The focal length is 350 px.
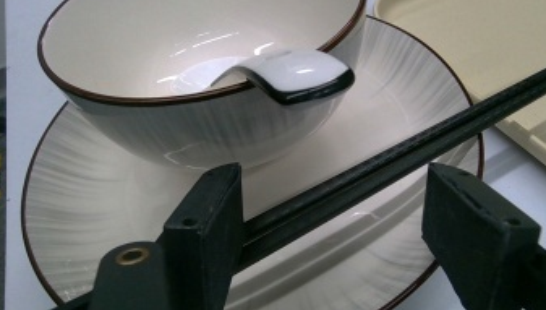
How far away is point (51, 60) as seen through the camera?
0.122 m

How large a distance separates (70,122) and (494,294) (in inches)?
6.96

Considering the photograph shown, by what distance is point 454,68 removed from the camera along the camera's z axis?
19.0cm

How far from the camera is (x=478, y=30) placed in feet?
0.686

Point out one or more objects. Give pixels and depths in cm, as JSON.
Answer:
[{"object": "bowl", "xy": [133, 47], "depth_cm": 15.7}, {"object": "white plate", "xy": [60, 218], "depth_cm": 14.3}, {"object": "white spoon", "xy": [294, 72], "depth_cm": 7.2}]

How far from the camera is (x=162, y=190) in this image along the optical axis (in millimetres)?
165

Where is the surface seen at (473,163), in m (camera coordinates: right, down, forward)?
(0.071, 0.003, 0.120)

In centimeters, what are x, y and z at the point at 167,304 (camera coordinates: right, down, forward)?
(-1.6, 2.3, 5.5)

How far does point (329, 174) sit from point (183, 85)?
0.079m

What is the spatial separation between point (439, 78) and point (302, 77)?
10.8 centimetres

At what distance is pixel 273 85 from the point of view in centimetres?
6.9

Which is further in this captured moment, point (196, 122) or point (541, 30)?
point (541, 30)

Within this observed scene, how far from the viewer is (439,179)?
0.083 meters

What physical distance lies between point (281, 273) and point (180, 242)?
0.236 feet

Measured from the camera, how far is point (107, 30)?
15.0 centimetres

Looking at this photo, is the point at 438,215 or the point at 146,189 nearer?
the point at 438,215

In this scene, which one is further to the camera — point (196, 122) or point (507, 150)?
point (507, 150)

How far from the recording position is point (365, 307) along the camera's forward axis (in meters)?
0.099
